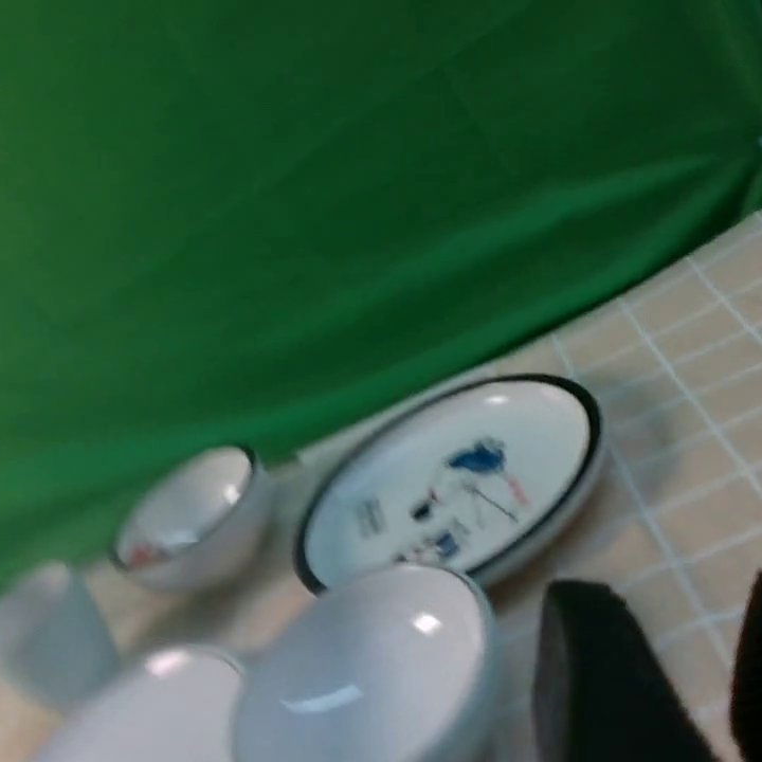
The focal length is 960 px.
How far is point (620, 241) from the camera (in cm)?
64.3
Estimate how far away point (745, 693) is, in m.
0.114
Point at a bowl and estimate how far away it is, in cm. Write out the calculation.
Pixel: (170, 548)
Edge pixels: (133, 580), (267, 473)
Size in pixels = √((267 - 133)² + (580 - 473)²) = 171 px
True size ≈ 10.3 cm
Depth = focal length · true size / size in pixels = 960 · 10.3 / 171 = 57.8 cm
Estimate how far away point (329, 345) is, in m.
0.696
